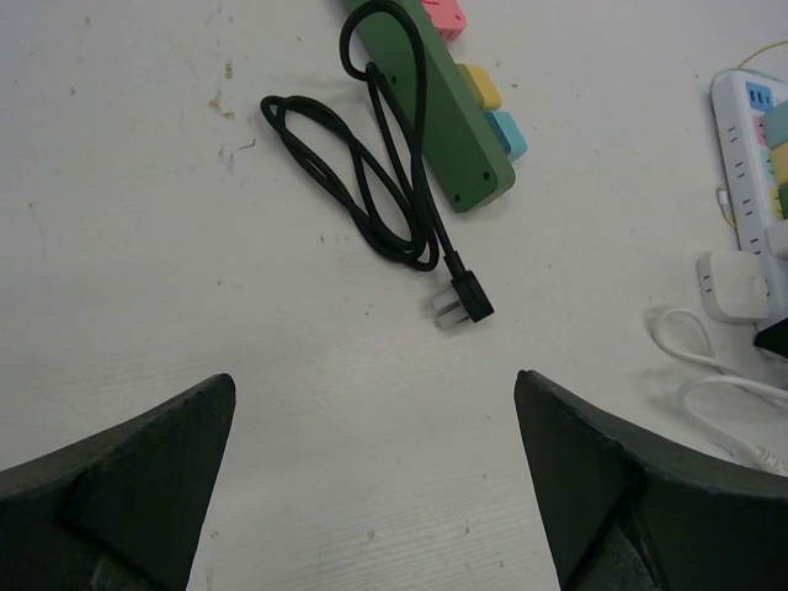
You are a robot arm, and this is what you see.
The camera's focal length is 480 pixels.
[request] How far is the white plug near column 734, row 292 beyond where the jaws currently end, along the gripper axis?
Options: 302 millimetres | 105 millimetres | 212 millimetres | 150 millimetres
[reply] 212 millimetres
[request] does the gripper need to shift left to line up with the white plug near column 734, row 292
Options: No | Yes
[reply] No
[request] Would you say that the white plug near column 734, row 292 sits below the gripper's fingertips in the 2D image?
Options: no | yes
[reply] no
